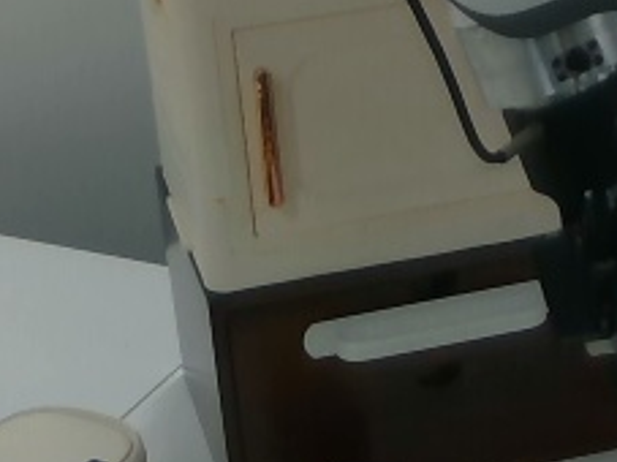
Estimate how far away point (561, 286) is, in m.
0.882
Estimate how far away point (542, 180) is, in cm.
89.8
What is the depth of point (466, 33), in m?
0.871
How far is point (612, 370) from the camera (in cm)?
91.3
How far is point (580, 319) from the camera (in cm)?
88.8
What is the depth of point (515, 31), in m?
0.755
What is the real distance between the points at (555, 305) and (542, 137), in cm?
9.0
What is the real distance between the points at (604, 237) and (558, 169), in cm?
4.5
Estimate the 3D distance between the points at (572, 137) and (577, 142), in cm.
0.4
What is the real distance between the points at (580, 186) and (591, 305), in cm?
6.5
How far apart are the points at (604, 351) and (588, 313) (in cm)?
3.8
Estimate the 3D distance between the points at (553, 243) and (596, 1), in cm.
18.3
